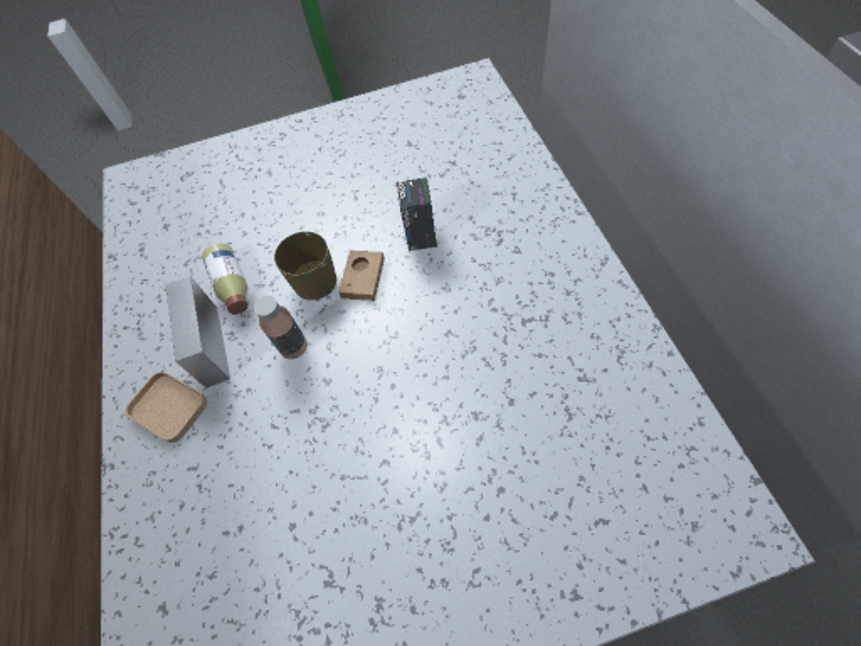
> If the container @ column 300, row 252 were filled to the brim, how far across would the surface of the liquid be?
77 mm
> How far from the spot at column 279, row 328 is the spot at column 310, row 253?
174 mm
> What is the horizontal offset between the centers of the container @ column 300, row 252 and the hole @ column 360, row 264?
76 mm
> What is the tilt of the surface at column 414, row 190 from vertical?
90°
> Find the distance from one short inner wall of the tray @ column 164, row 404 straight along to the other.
92 mm
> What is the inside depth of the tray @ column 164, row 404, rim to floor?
11 mm
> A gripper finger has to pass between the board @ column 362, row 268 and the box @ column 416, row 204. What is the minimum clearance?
40 mm
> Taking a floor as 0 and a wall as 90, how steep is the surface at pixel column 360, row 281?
0°
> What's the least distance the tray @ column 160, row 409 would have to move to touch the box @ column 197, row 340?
10 mm
